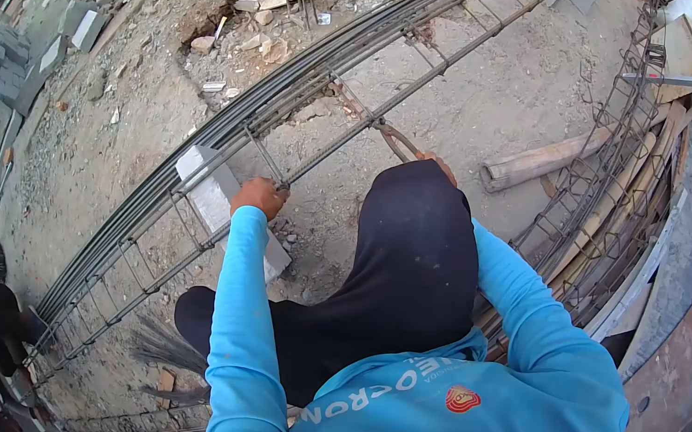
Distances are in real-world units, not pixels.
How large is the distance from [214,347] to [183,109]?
74.9 centimetres

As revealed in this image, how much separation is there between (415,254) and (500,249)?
23.2 centimetres

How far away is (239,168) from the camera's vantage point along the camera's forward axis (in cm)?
77.3

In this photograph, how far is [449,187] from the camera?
0.993 ft

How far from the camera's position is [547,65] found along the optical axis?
73.7cm

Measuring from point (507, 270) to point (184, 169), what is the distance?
2.200ft

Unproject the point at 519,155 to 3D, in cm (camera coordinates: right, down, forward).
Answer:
(47.6, -14.5, 66.7)

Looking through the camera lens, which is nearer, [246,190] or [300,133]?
[246,190]

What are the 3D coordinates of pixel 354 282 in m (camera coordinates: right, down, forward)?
(0.010, 0.085, 0.357)

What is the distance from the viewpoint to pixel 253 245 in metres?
0.429

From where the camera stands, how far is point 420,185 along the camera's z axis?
0.279 m

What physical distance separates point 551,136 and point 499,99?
231 mm

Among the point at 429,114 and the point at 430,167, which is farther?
the point at 429,114

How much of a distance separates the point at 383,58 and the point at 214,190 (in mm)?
607

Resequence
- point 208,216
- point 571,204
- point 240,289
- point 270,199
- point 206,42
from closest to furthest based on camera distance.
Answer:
1. point 240,289
2. point 270,199
3. point 208,216
4. point 571,204
5. point 206,42

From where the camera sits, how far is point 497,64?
28.73 inches

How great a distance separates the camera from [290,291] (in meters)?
0.779

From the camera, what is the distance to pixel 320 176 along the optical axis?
30.35 inches

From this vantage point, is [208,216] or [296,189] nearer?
[208,216]

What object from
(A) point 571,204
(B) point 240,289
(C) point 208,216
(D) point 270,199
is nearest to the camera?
(B) point 240,289

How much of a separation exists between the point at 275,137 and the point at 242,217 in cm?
39.8

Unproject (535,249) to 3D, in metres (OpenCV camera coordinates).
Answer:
(0.567, 0.128, 0.723)

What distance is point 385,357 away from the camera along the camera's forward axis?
451mm
